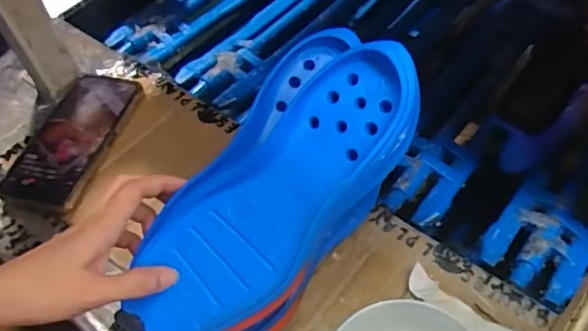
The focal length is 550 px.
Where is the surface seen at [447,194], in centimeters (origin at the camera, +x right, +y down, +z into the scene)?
(15.8, 3.0, 55.3)

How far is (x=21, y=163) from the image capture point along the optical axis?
562 mm

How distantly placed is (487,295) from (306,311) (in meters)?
0.151

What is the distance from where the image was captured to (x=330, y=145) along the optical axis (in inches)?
15.14

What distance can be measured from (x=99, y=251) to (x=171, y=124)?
235mm

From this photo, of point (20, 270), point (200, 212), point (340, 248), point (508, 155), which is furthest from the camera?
point (508, 155)

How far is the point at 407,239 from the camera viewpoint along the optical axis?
1.559ft

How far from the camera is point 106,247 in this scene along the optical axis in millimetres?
384

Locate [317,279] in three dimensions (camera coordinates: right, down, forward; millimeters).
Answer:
(20, 98, 469)

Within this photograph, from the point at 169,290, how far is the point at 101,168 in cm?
21.5

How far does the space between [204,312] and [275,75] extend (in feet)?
0.615

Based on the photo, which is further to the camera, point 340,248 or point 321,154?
point 340,248

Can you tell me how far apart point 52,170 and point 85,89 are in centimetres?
10.7

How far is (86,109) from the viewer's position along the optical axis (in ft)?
1.977

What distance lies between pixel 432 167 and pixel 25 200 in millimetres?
397

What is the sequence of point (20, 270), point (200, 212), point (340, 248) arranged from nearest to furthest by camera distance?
point (20, 270) → point (200, 212) → point (340, 248)

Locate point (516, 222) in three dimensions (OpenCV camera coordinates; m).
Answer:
(0.218, 0.056, 0.520)

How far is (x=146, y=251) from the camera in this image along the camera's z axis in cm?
40.6

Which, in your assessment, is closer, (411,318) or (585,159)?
(411,318)

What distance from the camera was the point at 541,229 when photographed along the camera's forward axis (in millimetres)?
504

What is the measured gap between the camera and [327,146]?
38.5 cm

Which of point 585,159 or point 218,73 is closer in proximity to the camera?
point 585,159

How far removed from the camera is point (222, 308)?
0.386 meters
